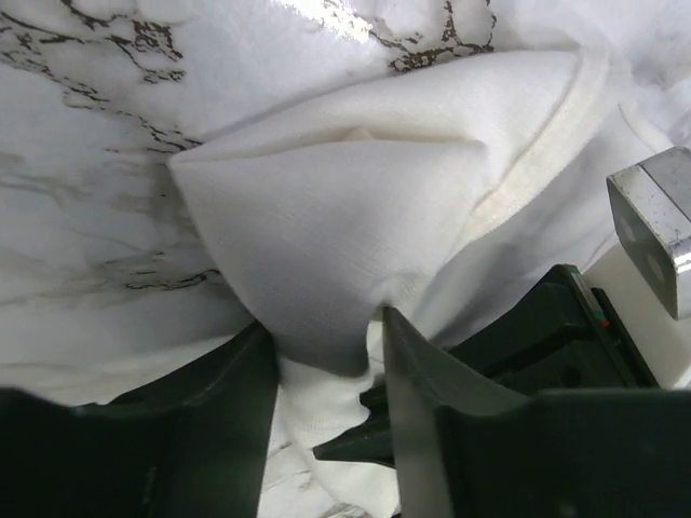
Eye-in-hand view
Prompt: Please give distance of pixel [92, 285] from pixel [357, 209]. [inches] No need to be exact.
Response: 3 in.

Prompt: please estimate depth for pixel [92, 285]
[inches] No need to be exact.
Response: 4 in.

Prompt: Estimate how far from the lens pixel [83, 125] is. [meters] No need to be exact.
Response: 0.09 m.

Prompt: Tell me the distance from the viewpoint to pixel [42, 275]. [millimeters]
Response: 99 mm.

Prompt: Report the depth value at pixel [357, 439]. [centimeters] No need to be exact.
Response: 18 cm.

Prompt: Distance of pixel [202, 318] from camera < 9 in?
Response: Yes.

